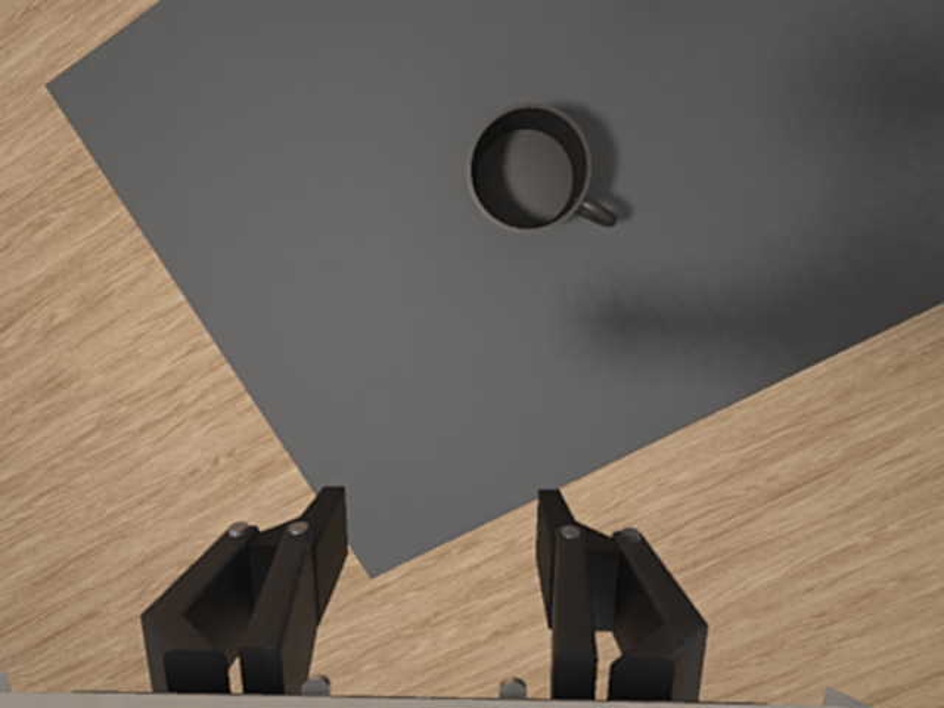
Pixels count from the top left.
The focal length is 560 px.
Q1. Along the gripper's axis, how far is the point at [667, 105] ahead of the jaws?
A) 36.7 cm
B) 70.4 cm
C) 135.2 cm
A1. A

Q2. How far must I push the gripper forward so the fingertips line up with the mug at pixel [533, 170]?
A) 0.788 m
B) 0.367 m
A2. B

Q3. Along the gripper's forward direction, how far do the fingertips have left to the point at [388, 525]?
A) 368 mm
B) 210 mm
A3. A

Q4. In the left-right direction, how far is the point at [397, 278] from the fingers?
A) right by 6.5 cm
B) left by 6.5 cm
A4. B

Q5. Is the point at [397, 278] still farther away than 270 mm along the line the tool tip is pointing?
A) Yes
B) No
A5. A

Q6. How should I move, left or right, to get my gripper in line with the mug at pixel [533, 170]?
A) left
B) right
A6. B

